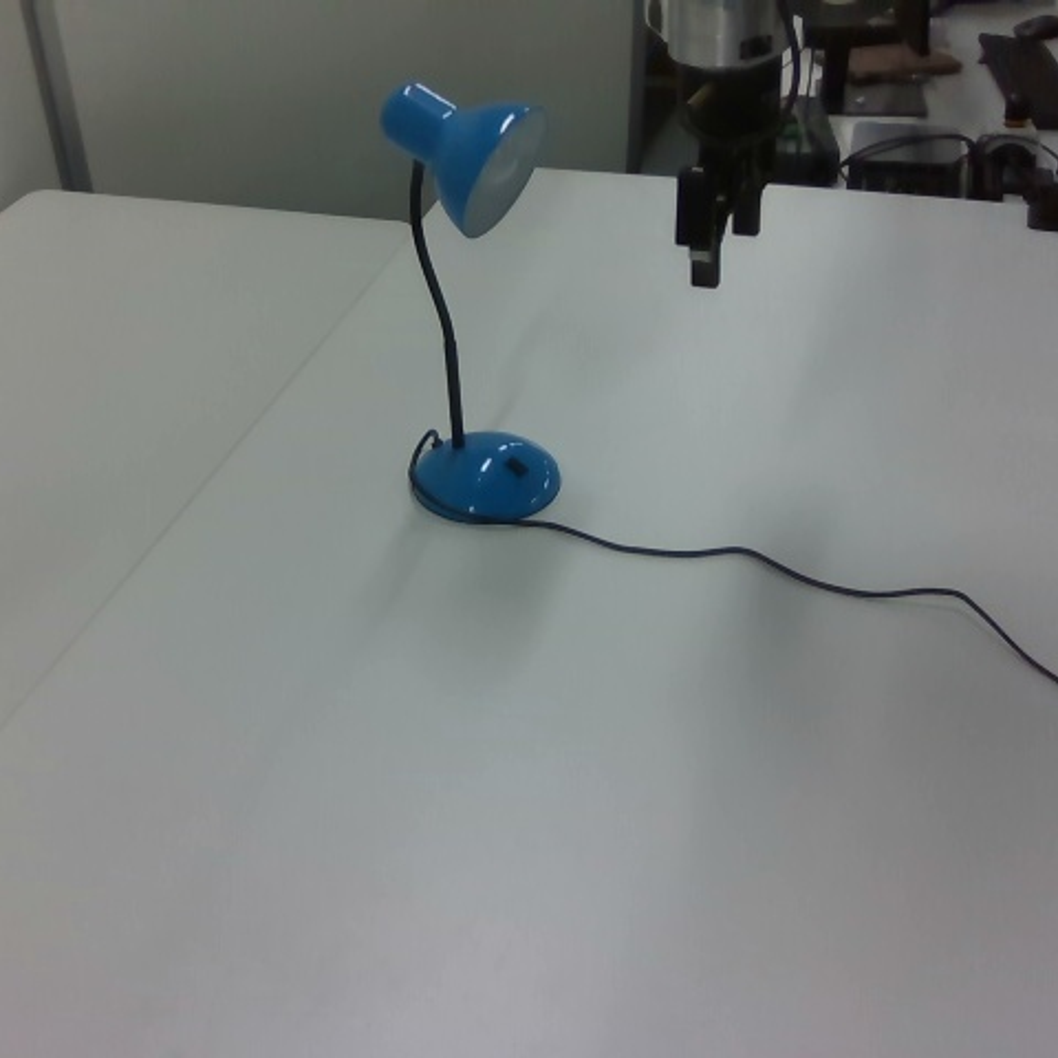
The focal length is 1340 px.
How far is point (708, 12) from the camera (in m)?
0.928
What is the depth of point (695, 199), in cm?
98.8
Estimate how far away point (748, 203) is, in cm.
109.2
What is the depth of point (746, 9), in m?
0.922
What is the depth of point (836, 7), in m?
0.819
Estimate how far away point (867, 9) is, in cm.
82.0
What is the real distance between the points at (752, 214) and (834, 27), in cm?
25.8
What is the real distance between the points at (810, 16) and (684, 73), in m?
0.166
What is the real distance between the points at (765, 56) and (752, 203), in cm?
16.2
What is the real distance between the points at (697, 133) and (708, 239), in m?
0.077
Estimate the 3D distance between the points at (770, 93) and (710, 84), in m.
0.043
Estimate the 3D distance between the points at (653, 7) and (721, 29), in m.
0.096
